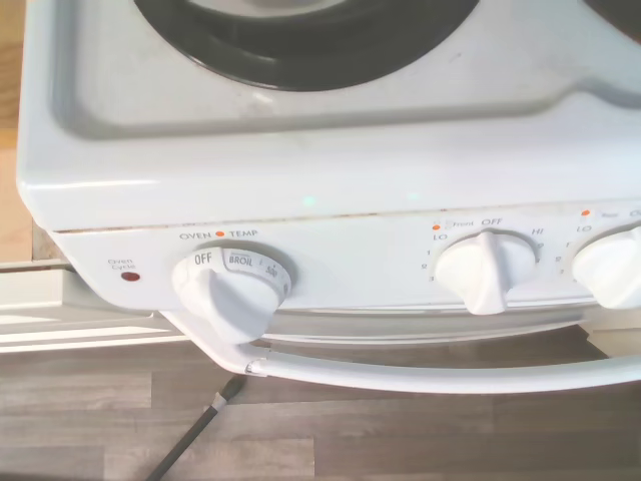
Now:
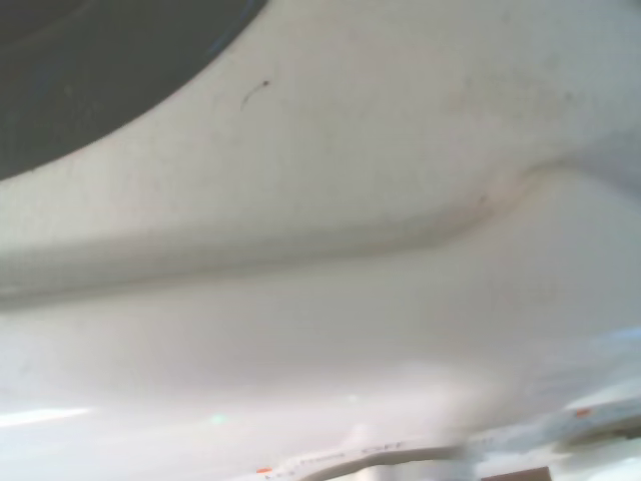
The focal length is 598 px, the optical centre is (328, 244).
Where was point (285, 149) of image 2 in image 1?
[464, 80]
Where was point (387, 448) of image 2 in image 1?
[493, 222]
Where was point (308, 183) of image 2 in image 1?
[473, 93]
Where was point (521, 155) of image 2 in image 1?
[562, 88]
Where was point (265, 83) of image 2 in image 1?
[459, 54]
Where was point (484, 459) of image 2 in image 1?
[536, 254]
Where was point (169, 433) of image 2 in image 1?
[415, 180]
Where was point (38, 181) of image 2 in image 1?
[368, 86]
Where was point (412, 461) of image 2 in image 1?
[502, 234]
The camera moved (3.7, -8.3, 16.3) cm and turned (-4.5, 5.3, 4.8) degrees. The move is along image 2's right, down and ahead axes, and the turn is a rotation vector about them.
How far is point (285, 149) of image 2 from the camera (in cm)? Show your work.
Match in image 1: (464, 80)
Lens distortion: small
With the camera's turn undone = (464, 80) rotated by (4.5, -5.3, -4.8) degrees = (393, 23)
Parallax in y = 23 - 149 = -126 px
Pixels from centre = 23 - 244 = -221 px
Depth = (focal length * move down - pixels from centre * move ahead) / parallax = (598 * (-8.3) - (-221) * 16.3) / (-126) = (-4963.4 - (-3602.3)) / (-126) = -1361.1 / (-126) = 10.8 cm
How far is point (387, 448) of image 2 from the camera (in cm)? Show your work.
Match in image 1: (493, 222)
Lens distortion: small
With the camera's turn undone = (493, 222) rotated by (4.5, -5.3, -4.8) degrees = (431, 164)
Parallax in y = 164 - 448 = -284 px
Pixels from centre = 164 - 244 = -80 px
Depth = (focal length * move down - pixels from centre * move ahead) / parallax = (598 * (-8.3) - (-80) * 16.3) / (-284) = (-4963.4 - (-1304)) / (-284) = -3659.4 / (-284) = 12.9 cm
